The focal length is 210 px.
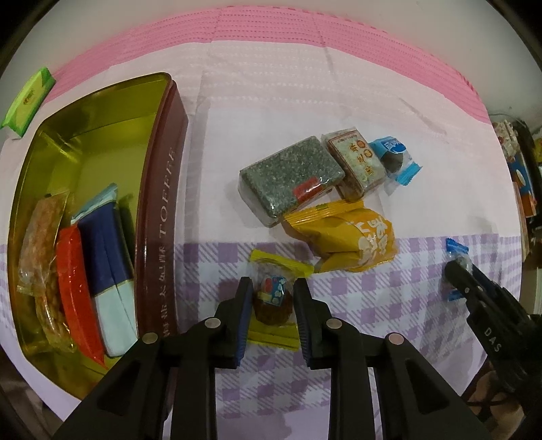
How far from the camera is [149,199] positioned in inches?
3.60

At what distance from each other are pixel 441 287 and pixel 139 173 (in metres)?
0.260

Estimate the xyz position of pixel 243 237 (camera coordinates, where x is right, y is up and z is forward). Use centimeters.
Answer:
(-1.7, -0.7, 12.6)

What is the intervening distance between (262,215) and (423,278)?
5.19 inches

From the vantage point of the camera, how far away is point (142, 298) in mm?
81

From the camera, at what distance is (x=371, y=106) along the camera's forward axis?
0.155 m

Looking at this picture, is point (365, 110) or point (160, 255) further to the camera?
point (365, 110)

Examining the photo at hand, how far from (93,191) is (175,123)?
9.5cm

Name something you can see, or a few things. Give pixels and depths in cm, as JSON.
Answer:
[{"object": "round brown cake", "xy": [273, 298], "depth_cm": 11.0}]

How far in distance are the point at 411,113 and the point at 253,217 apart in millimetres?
198

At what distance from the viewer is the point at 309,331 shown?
7.4cm

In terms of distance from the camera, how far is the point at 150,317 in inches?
3.29

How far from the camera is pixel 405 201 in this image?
0.138 metres

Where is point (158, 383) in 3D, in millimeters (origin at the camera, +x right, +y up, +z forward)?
(-38, -54, 48)

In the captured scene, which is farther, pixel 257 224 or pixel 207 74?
pixel 207 74

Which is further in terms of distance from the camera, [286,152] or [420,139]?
[420,139]

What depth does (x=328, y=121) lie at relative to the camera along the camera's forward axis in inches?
5.80

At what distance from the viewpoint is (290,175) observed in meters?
0.113
